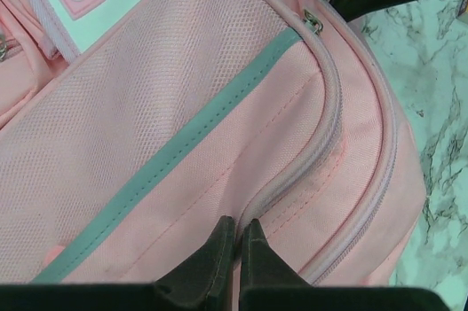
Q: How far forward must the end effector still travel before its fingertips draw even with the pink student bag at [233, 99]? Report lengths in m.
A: ~0.052 meters
